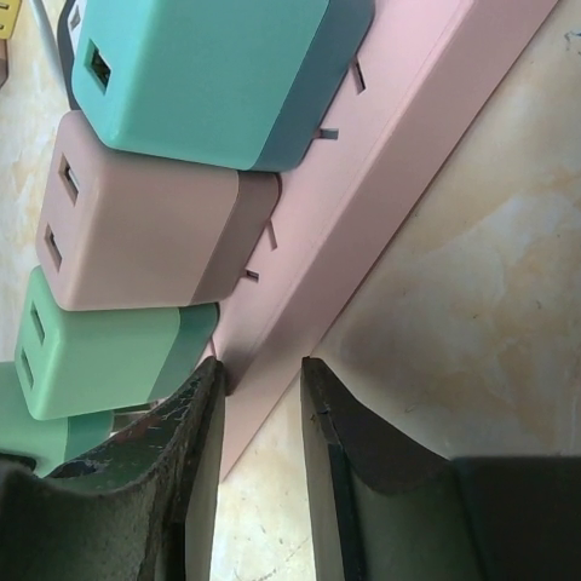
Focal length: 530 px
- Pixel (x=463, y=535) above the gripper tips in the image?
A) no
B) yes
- A
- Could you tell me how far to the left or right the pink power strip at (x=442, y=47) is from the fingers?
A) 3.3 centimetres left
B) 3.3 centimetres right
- B
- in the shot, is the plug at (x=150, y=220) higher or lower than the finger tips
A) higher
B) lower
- A
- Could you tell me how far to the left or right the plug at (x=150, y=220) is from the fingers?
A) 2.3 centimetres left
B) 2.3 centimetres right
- A
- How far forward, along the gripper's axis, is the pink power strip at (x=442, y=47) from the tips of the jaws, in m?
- 0.014 metres
